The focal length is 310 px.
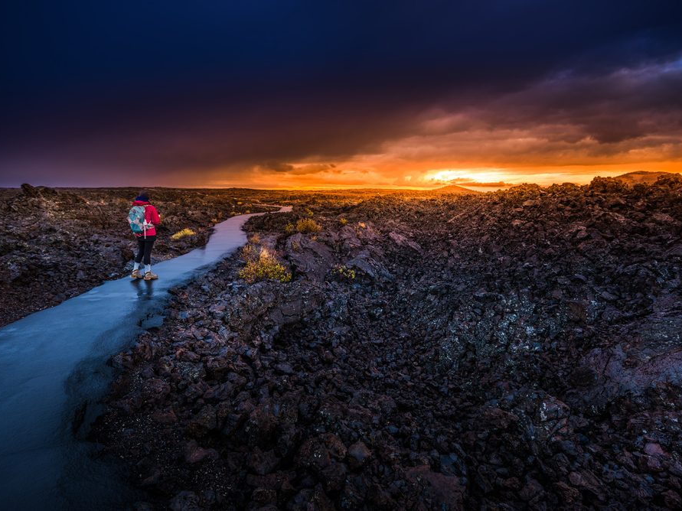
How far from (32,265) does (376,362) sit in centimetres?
1104

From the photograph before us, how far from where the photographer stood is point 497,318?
7059 millimetres

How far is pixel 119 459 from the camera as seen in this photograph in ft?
11.9

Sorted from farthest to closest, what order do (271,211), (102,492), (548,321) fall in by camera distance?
(271,211)
(548,321)
(102,492)

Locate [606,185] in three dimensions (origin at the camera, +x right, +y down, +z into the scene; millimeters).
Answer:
(11540, -3031, 12887)

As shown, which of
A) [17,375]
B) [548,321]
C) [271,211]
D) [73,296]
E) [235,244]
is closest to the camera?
[17,375]

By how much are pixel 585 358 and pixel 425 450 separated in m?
3.63

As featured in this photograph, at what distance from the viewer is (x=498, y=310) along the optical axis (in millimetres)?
7245

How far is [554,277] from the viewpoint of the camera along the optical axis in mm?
7727

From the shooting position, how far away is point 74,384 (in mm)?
4839

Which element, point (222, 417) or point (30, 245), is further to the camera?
point (30, 245)

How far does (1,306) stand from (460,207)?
2185cm

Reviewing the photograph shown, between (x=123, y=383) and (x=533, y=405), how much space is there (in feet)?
20.7

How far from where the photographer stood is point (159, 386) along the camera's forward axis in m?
4.67

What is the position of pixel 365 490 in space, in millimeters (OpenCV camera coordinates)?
(279, 2619, 3410)

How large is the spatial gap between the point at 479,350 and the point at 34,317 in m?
10.2

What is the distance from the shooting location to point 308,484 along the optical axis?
3.46 metres

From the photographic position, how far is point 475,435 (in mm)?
4395

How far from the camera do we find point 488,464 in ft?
13.0

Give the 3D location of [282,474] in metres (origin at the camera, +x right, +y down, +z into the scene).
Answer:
(-0.67, 2.54, 3.59)

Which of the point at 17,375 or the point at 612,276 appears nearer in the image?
the point at 17,375

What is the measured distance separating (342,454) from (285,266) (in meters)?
7.99

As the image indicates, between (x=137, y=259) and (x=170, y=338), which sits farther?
(x=137, y=259)
